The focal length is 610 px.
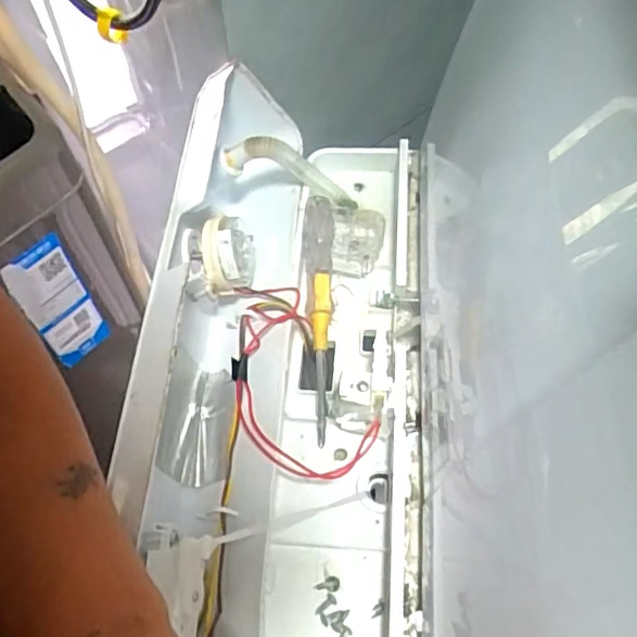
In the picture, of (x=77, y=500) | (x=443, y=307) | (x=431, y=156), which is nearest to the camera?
(x=77, y=500)

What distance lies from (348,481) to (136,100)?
1247 millimetres

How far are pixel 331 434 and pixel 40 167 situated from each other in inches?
13.18

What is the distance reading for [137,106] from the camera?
4.671 ft

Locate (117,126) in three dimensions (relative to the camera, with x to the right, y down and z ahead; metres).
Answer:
(-0.489, -0.469, 1.477)

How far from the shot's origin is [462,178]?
48.9 centimetres

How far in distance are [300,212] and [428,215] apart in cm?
10.3

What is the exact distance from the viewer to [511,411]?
418 millimetres

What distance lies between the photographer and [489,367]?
43.3 centimetres

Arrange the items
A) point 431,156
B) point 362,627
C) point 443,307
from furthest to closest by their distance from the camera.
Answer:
1. point 431,156
2. point 443,307
3. point 362,627

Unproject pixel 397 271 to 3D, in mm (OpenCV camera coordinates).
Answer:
(60, -36, 460)

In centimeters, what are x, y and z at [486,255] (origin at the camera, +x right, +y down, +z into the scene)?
(13.2, -4.9, 47.4)

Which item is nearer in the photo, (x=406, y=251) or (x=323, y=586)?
(x=323, y=586)

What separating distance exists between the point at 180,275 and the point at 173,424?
0.109 meters

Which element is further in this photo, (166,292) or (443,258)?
(443,258)

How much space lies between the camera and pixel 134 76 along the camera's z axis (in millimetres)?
1249

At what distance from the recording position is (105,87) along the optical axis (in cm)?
140.9

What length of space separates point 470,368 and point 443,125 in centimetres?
19.3

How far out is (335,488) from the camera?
16.22 inches

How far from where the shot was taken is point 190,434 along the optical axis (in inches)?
17.99

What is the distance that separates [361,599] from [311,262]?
23.5 cm

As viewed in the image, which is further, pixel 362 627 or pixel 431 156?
pixel 431 156

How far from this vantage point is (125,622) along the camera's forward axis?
9.51 inches
